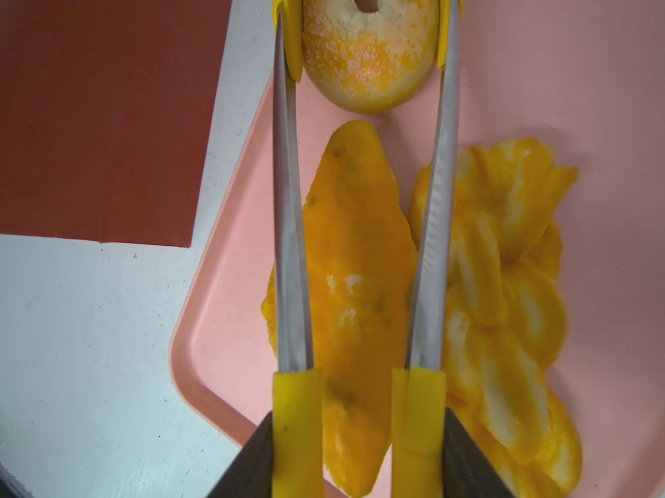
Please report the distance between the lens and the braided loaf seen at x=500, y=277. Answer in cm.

12.4

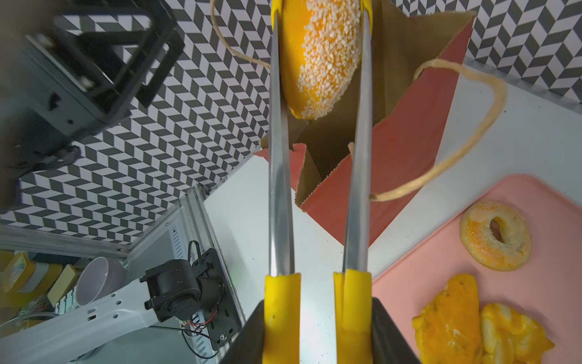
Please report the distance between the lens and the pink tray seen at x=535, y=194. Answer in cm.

32.7

